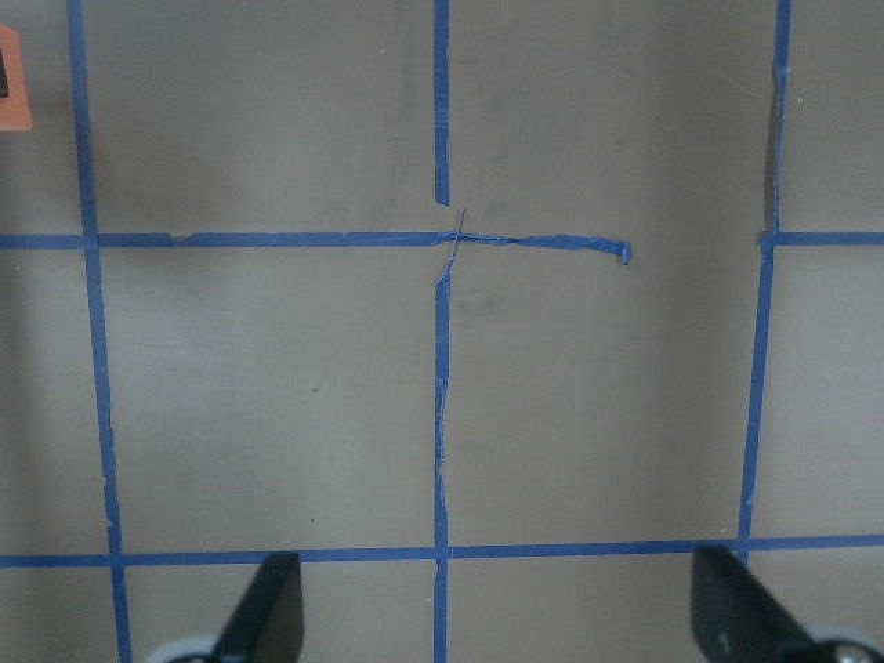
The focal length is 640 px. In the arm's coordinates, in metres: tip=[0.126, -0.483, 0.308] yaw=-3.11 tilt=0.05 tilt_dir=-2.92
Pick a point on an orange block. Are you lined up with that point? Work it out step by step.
Orange block: pixel (14, 107)
Where the gripper would land: (442, 374)
Error right in the picture ~ -0.250 m
Error up in the picture ~ 0.176 m
Picture right, in the arm's axes = (cos(yaw), sin(yaw)) = (cos(-3.11), sin(-3.11)) = (-1.000, -0.032)
Picture up, in the arm's axes = (-sin(yaw), cos(yaw)) = (0.032, -1.000)
Move = error right * picture right + error up * picture up = -0.250 * (-1.000, -0.032) + 0.176 * (0.032, -1.000) = (0.256, -0.168) m
New position = tip + move = (0.126, -0.483) + (0.256, -0.168) = (0.382, -0.651) m
Length of the move = sqrt(0.256**2 + (-0.168)**2) = 0.306 m
Lined up (within 0.02 m)? 0.306 >= 0.02, so no
